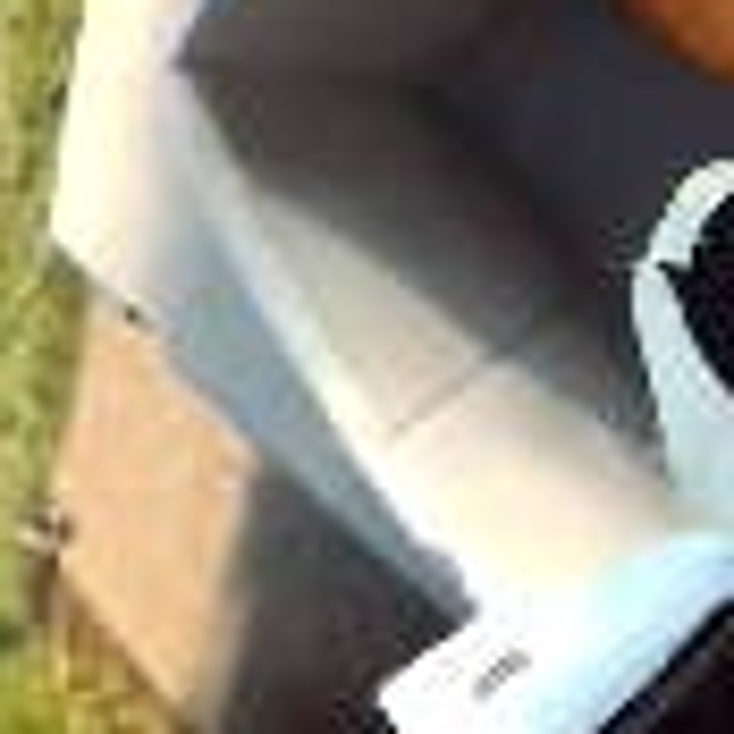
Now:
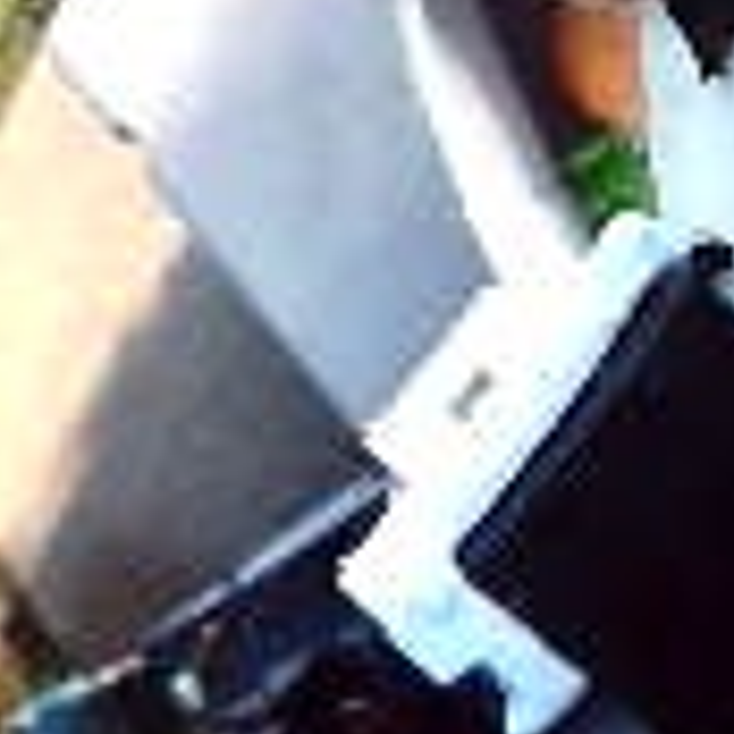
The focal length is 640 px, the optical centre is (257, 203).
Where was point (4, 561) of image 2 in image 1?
[188, 724]
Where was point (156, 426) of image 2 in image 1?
[305, 572]
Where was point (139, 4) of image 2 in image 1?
[110, 185]
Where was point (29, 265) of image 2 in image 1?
[149, 429]
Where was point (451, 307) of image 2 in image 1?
hidden
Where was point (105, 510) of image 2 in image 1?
[276, 662]
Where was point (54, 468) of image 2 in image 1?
[217, 627]
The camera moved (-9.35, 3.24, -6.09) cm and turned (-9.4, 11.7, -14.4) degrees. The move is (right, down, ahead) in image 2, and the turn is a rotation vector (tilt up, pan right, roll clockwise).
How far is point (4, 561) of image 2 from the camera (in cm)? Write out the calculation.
Match in image 1: (188, 724)
Lens distortion: too large to triangulate
Estimated depth ~ 164.2 cm
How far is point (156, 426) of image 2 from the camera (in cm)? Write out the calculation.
Match in image 1: (305, 572)
Lens distortion: too large to triangulate
Estimated depth ~ 127.2 cm
